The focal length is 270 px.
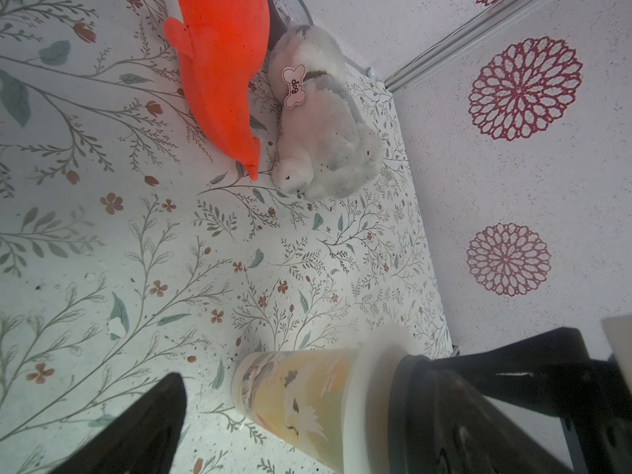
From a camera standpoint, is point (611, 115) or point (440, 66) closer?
point (611, 115)

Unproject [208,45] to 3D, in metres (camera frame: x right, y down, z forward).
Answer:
(-0.105, -0.176, 0.260)

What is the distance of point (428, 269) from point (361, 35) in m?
0.574

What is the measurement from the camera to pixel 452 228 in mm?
741

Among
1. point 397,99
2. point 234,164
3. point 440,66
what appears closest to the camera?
point 234,164

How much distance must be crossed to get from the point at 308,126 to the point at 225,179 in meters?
0.120

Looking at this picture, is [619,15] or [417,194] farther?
[417,194]

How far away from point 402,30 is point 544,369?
72.0 centimetres

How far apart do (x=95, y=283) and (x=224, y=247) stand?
0.379 ft

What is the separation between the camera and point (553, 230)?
596 mm

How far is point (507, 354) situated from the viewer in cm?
15.0

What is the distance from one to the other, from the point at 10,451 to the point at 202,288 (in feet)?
0.498

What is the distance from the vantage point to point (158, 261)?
250 millimetres

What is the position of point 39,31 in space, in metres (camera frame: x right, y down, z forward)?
(-0.232, -0.162, 0.222)

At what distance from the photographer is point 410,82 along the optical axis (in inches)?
30.51

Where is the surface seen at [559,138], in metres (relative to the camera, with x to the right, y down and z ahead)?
(0.535, -0.201, 0.574)

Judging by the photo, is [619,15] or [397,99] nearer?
[619,15]

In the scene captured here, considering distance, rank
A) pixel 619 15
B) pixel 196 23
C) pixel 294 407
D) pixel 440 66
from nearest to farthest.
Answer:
pixel 294 407 → pixel 196 23 → pixel 619 15 → pixel 440 66

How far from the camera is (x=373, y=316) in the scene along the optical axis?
1.600ft

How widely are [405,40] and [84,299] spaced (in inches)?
31.11

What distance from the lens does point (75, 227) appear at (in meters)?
0.214

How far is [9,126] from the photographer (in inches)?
7.82

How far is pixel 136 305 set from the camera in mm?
231
